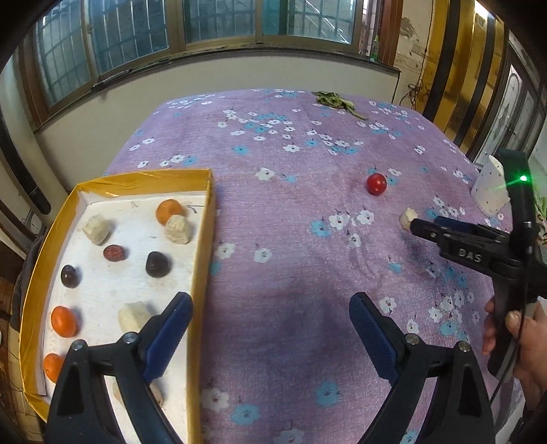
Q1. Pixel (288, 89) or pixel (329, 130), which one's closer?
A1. Pixel (329, 130)

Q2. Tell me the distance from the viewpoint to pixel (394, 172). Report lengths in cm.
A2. 29.9 cm

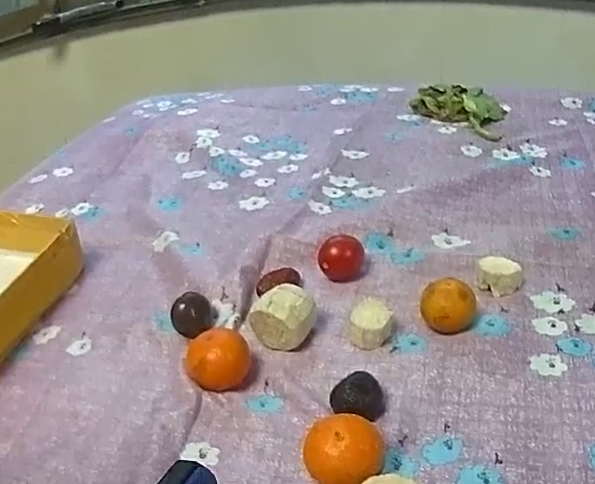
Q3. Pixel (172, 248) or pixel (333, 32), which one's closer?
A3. Pixel (172, 248)

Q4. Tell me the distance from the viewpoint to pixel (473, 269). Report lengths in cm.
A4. 36.4 cm

